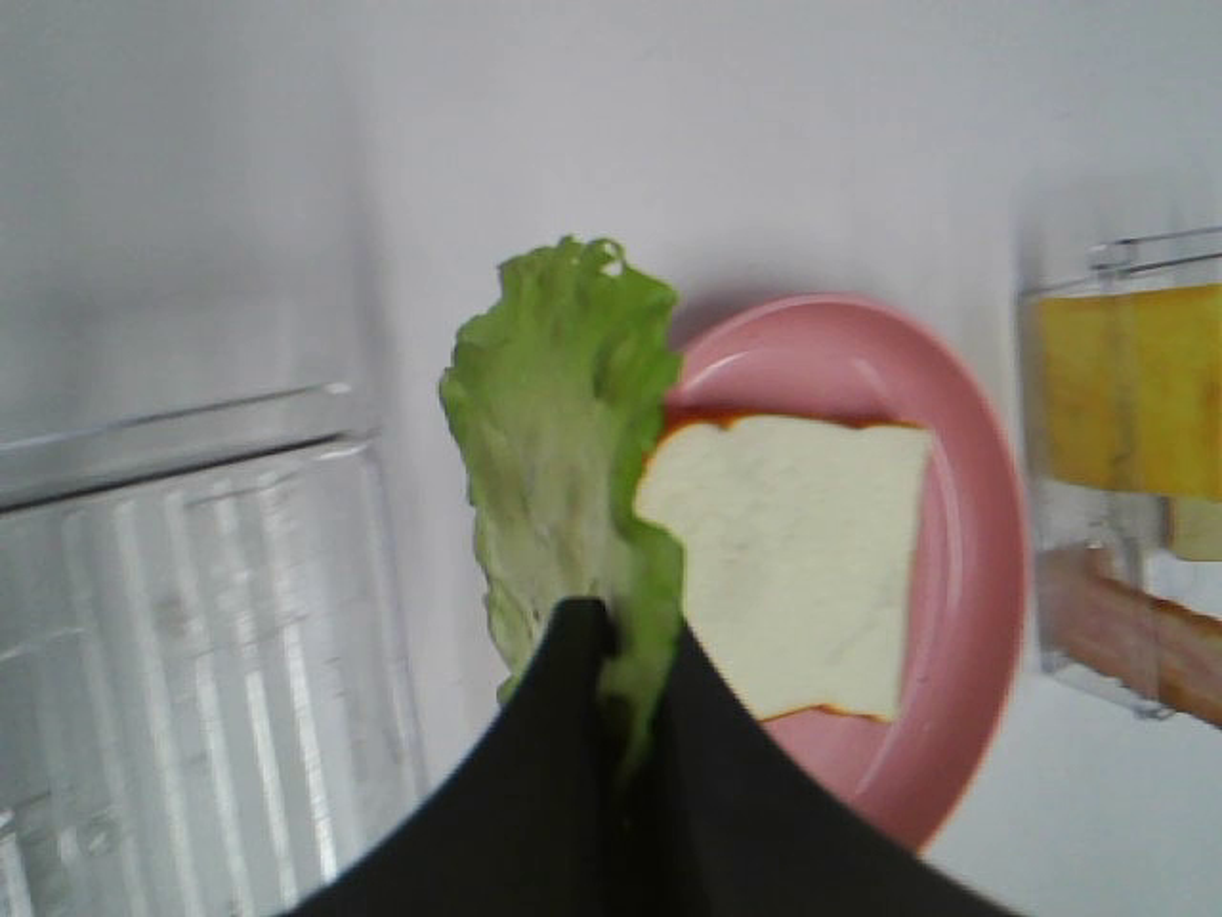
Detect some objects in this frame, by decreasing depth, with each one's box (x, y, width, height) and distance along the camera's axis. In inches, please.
white bread slice: [1169, 497, 53, 65]; 18.3 in
clear plastic container: [1020, 227, 202, 499]; 14.9 in
yellow cheese slice: [1037, 285, 185, 216]; 14.8 in
pink plate: [670, 294, 357, 556]; 13.5 in
white bread slice: [636, 415, 296, 305]; 12.5 in
clear plastic container: [0, 0, 426, 917]; 9.6 in

